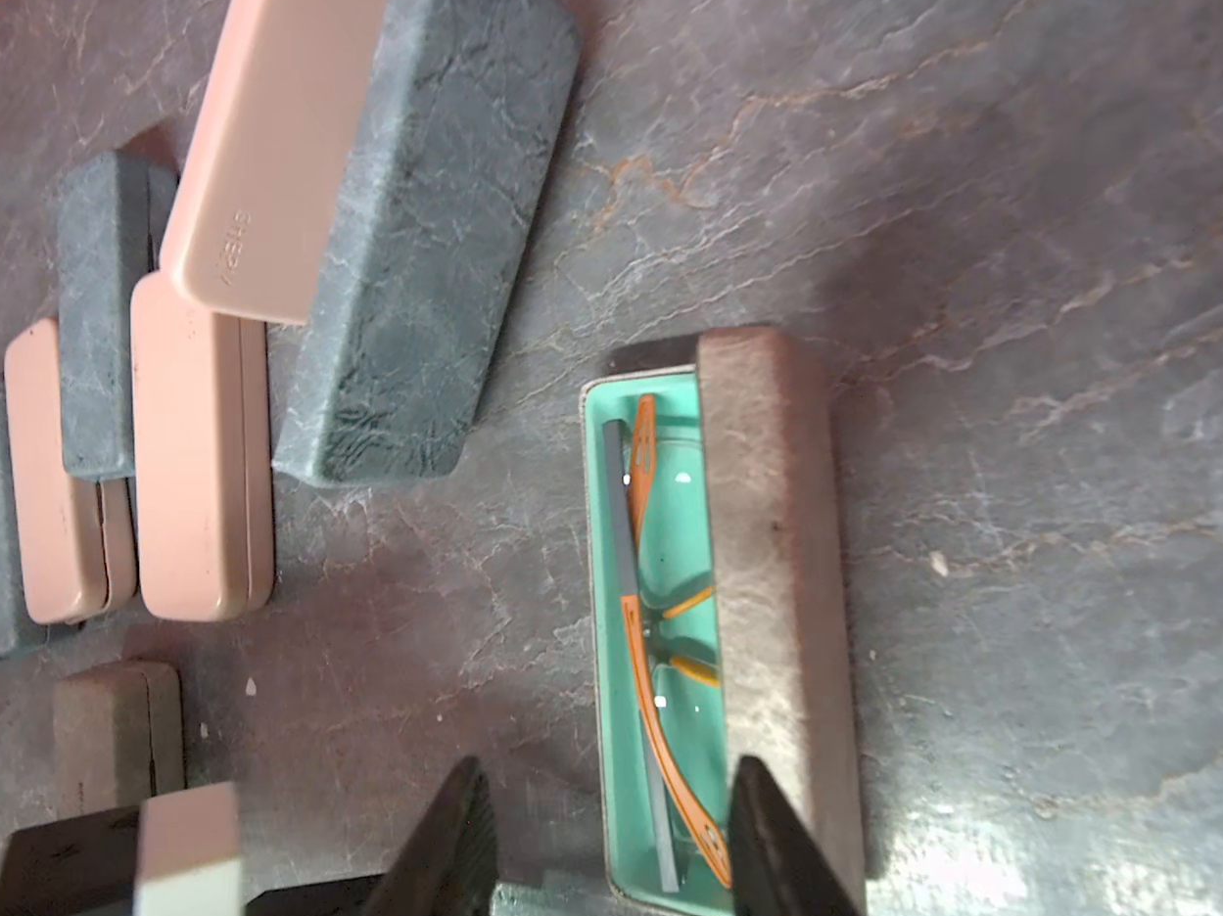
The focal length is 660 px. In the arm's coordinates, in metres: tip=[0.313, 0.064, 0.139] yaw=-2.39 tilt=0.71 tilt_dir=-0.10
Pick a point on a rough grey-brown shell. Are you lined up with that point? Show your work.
Rough grey-brown shell: at (776, 562)
Spot straight below the gripper: (765, 662)
Offset right in the picture ≈ 0.003 m
Offset up in the picture ≈ 0.023 m
Picture right, in the arm's axes = (cos(yaw), sin(yaw)) = (cos(-2.39), sin(-2.39)) = (-0.731, -0.683)
Picture up, in the arm's axes = (-sin(yaw), cos(yaw)) = (0.683, -0.731)
Move = offset right * picture right + offset up * picture up = 0.003 * (-0.731, -0.683) + 0.023 * (0.683, -0.731) = (0.014, -0.019) m
New position = tip + move = (0.313, 0.064) + (0.014, -0.019) = (0.327, 0.045) m
Length of the move = sqrt(0.014^2 + (-0.019)^2) = 0.024 m
Lined up (within 0.02 m)? 0.024 >= 0.02, so no
